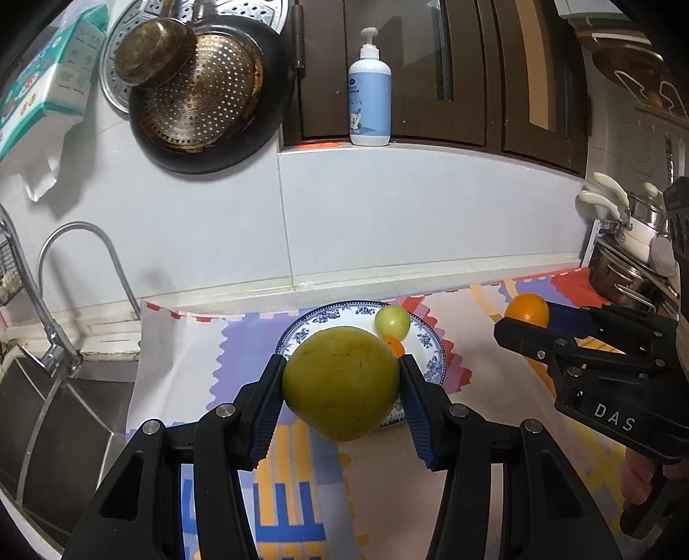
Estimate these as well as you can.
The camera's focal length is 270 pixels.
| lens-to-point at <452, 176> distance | 0.35 m |
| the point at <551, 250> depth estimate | 0.46 m |
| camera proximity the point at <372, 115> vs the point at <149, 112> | the point at <149, 112> |
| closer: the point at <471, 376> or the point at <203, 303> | the point at <471, 376> |
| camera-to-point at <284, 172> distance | 0.32 m |
